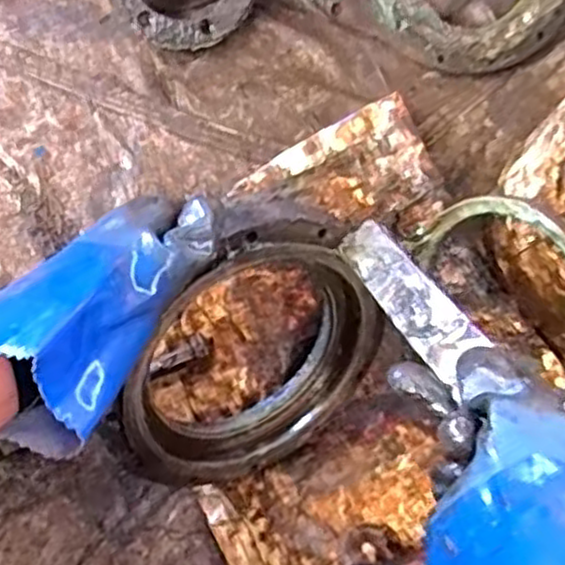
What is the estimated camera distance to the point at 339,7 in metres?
0.73

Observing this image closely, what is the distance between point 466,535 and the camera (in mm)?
334

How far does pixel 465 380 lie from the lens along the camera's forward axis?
0.39 metres

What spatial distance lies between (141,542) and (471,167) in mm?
474

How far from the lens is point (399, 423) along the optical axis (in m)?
0.67

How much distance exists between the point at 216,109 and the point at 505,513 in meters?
0.53

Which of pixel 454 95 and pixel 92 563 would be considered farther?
pixel 454 95

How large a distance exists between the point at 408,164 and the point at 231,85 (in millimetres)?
207

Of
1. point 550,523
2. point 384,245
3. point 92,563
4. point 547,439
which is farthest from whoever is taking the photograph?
point 92,563

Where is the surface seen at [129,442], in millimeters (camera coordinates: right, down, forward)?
(-115, 119, 558)

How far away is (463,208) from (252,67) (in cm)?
27.3

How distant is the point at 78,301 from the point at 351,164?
36.7 cm

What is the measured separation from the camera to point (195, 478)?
0.62m

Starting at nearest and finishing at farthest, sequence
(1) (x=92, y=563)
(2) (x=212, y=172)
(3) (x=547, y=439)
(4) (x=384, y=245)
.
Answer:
(3) (x=547, y=439) < (4) (x=384, y=245) < (1) (x=92, y=563) < (2) (x=212, y=172)

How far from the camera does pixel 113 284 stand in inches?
16.27

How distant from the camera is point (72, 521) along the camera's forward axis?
2.135 ft

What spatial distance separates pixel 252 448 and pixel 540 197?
31.7 cm

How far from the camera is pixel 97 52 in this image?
748mm

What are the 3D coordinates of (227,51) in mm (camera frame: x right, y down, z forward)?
(-58, -246, 768)

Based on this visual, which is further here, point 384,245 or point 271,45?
point 271,45

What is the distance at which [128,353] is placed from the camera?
0.41 metres

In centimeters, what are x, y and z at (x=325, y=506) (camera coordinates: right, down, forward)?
(3.5, 19.0, 66.0)
